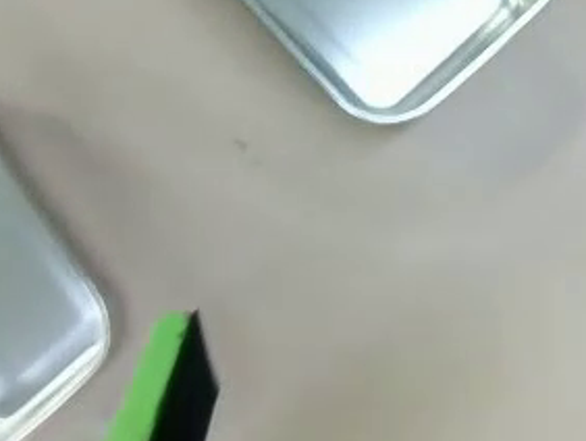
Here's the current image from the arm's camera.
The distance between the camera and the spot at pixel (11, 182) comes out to 15.0 inches.
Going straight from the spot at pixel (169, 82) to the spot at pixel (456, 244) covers 6.7 inches.
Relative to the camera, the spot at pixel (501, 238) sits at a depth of 14.8 inches.
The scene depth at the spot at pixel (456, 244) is 14.8 inches.
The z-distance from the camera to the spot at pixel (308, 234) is 15.0 inches.
